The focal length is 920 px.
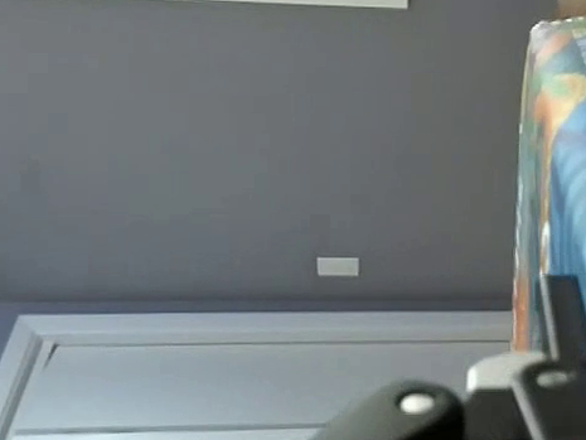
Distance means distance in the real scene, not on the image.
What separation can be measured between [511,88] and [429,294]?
32.81 inches

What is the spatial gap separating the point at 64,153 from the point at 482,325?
1.29m

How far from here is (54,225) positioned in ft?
9.16

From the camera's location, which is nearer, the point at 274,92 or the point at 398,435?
the point at 398,435

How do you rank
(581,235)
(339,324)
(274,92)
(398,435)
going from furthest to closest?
(339,324) → (274,92) → (581,235) → (398,435)

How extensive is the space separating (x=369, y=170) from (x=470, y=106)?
34.8 cm

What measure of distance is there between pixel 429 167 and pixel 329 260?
0.47 meters

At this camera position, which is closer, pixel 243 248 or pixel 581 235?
pixel 581 235

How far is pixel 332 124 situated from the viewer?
246.1 cm

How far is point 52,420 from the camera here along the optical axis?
264.4 centimetres

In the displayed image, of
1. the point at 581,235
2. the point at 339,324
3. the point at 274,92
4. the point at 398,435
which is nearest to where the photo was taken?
the point at 398,435

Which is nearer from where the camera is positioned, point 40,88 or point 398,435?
point 398,435

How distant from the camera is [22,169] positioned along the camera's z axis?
2.65 m

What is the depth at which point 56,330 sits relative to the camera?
2.90 metres

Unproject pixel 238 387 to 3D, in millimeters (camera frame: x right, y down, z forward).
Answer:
(-142, 471, 2686)

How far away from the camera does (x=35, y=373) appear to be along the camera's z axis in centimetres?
278.9

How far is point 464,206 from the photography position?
2.64m

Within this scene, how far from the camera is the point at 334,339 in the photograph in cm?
282.4

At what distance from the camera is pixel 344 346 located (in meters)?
2.79

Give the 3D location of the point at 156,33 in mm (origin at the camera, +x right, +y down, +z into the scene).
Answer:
(-305, -438, 2300)

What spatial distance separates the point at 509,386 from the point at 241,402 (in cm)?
256.4

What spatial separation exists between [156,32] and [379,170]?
0.68 m

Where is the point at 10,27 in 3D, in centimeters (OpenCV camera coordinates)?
(-62.6, -44.2, 232.3)
